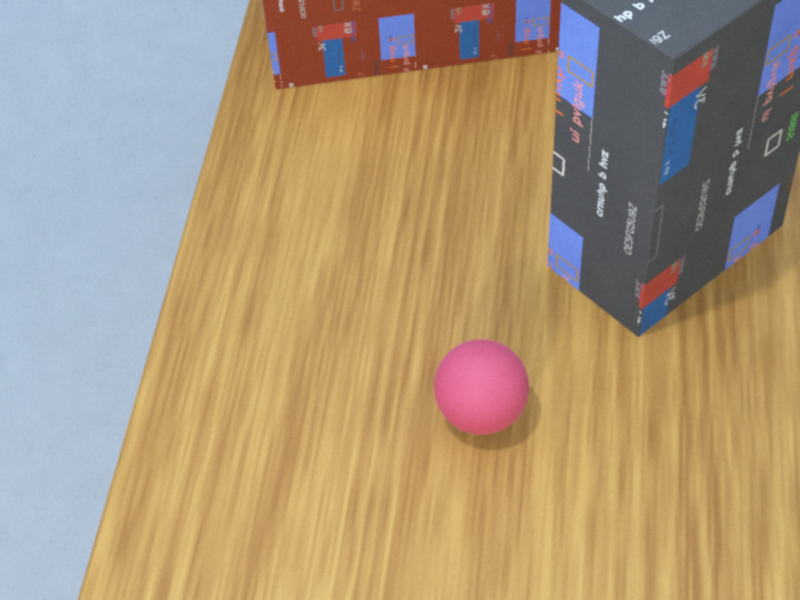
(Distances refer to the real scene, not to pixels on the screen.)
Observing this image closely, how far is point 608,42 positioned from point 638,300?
0.13m

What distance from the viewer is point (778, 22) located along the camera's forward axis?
58.4 cm

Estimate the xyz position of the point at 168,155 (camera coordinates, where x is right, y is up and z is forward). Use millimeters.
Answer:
(-261, 163, 1706)

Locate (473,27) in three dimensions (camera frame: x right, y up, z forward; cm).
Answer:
(3.7, 13.9, 77.2)

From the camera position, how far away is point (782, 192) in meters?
0.69

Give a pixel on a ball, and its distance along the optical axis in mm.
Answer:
(481, 386), 614 mm

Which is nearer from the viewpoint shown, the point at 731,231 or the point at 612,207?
the point at 612,207

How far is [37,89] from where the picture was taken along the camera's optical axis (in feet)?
5.86

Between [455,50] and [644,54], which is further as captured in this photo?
[455,50]

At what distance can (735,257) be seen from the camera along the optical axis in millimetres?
693

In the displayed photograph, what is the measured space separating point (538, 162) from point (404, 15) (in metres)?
0.10

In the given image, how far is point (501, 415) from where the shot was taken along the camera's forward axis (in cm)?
61.9

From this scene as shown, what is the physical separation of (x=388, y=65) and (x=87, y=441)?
0.78 metres

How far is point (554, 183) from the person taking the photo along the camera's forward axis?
0.66 meters

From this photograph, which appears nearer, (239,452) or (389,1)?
(239,452)

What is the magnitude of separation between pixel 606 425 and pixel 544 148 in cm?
16.7

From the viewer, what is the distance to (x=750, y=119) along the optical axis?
618 millimetres

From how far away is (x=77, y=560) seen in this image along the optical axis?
4.522 ft
